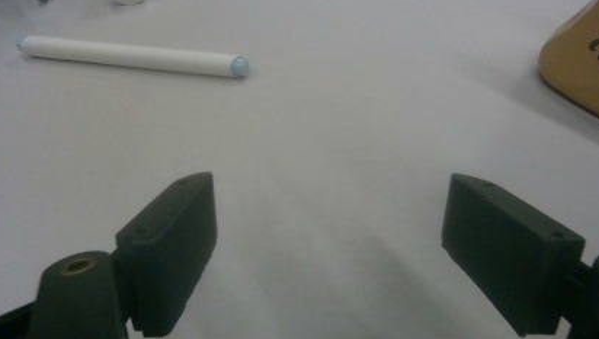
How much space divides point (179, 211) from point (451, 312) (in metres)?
0.101

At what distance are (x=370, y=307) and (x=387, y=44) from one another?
17.3 cm

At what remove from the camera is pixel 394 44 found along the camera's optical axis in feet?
0.706

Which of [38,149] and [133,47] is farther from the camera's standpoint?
[133,47]

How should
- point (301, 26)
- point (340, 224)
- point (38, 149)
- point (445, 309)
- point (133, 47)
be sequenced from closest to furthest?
point (445, 309)
point (340, 224)
point (38, 149)
point (133, 47)
point (301, 26)

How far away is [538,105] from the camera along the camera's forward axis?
0.179 meters

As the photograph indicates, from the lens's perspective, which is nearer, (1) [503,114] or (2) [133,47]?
(1) [503,114]

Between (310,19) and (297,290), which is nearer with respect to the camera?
(297,290)

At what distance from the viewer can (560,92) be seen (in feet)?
0.607

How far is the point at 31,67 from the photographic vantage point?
0.653ft

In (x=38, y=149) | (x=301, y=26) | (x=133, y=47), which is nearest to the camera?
(x=38, y=149)

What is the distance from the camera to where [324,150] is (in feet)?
0.519

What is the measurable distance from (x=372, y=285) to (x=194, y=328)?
2.59 inches

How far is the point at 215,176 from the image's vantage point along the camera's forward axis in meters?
0.148

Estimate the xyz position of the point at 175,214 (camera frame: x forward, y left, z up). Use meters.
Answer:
(0.070, 0.028, -0.010)

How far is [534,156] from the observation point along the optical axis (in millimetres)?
156

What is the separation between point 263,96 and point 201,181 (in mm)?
106

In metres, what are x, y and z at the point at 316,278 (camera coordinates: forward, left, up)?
(0.120, -0.006, -0.041)

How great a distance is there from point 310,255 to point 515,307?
70 mm

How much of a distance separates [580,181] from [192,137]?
19.0cm

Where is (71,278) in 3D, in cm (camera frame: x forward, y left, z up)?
(5.5, 4.0, -1.9)

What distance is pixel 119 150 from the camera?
0.517 ft

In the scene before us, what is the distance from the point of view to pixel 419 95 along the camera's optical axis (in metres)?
0.184
